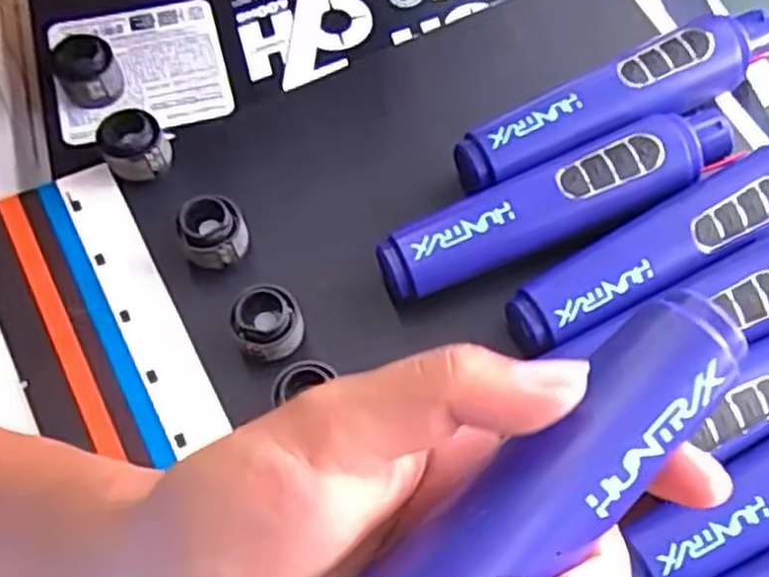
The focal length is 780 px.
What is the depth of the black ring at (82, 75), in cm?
39.0
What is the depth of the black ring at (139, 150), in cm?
37.4
